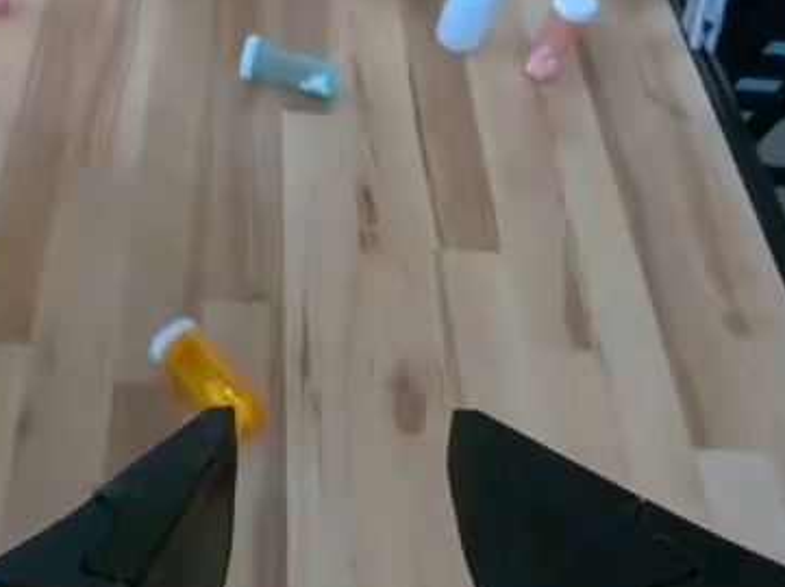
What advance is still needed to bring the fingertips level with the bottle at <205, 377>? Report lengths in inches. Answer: 8.6 in
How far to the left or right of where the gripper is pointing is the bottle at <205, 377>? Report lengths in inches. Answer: 2.1 in left
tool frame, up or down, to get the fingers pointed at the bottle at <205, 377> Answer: down
